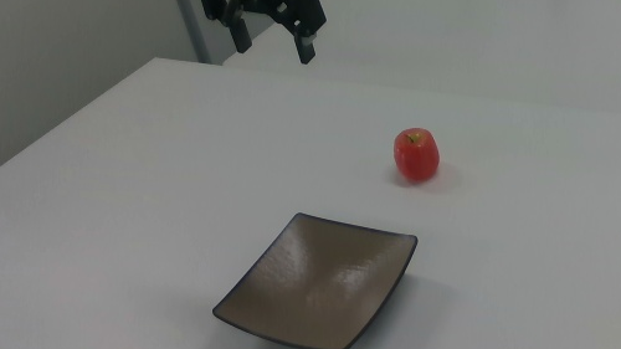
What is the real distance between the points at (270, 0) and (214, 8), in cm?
8.9
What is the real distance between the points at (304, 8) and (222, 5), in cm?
13.9
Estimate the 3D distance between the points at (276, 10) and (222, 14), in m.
0.093
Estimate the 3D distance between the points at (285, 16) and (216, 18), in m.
0.104
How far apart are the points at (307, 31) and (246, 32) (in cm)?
11.6
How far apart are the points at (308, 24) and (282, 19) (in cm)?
3.1
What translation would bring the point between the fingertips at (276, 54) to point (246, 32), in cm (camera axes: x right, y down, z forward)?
-3.8, -2.6, 1.2
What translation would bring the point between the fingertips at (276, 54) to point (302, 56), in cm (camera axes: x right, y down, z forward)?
3.5, 0.6, -3.5
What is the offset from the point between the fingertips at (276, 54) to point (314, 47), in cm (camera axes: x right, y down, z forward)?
4.9, -0.4, -3.1
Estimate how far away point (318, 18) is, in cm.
82.6
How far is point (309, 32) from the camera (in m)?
0.819
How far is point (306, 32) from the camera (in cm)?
82.2
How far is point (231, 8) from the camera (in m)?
0.844
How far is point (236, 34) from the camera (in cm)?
88.3
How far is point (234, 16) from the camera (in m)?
0.856
